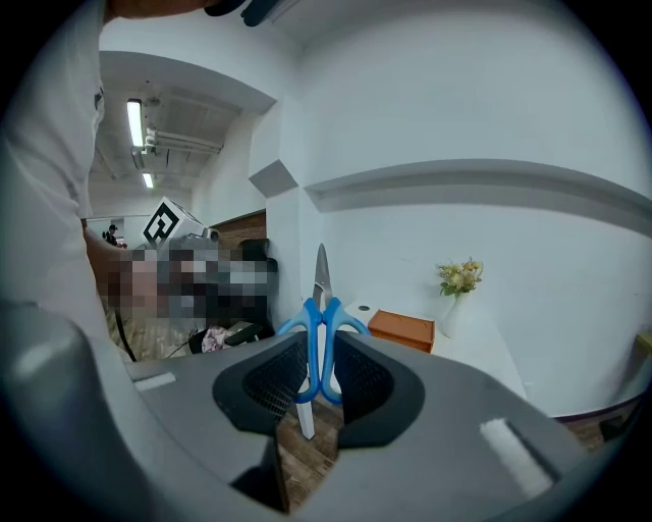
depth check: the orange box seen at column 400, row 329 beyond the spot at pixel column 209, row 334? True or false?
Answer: False.
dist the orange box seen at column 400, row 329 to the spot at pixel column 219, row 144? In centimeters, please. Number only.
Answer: 348
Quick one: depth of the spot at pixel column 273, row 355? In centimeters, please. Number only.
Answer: 7
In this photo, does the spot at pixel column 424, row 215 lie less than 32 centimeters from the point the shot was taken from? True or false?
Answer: False.
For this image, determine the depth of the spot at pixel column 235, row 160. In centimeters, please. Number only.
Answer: 167
